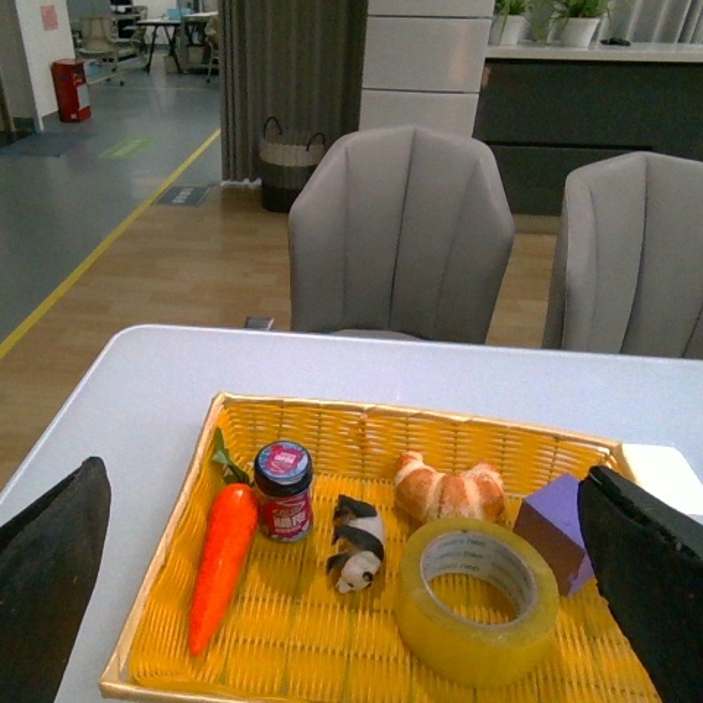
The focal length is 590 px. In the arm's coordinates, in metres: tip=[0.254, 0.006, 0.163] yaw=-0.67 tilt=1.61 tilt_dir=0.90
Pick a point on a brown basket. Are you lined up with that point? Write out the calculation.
Brown basket: at (293, 640)
Spot straight below the gripper: below the image
Offset right in the image ≈ 0.008 m
Offset up in the image ≈ 0.199 m
Image right, in the arm's axes = (cos(yaw), sin(yaw)) = (cos(-0.67), sin(-0.67)) = (0.784, -0.621)
Image up, in the arm's axes = (-sin(yaw), cos(yaw)) = (0.621, 0.784)
Move = offset right × image right + offset up × image up = 0.008 × (0.784, -0.621) + 0.199 × (0.621, 0.784) = (0.130, 0.151) m
Target = tip + move = (0.254, 0.006) + (0.130, 0.151) = (0.384, 0.157) m
Length of the move = √(0.130² + 0.151²) = 0.199 m
Lined up (within 0.02 m)? 0.199 ≥ 0.02, so no
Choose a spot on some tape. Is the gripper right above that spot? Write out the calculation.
Tape: at (469, 652)
Spot straight below the gripper: below the image
Offset right in the image ≈ 0.119 m
Offset up in the image ≈ 0.165 m
Image right, in the arm's axes = (cos(yaw), sin(yaw)) = (cos(-0.67), sin(-0.67)) = (0.784, -0.621)
Image up, in the arm's axes = (-sin(yaw), cos(yaw)) = (0.621, 0.784)
Move = offset right × image right + offset up × image up = 0.119 × (0.784, -0.621) + 0.165 × (0.621, 0.784) = (0.196, 0.055) m
Target = tip + move = (0.254, 0.006) + (0.196, 0.055) = (0.450, 0.061) m
Length of the move = √(0.196² + 0.055²) = 0.204 m
Lined up (within 0.02 m)? 0.204 ≥ 0.02, so no
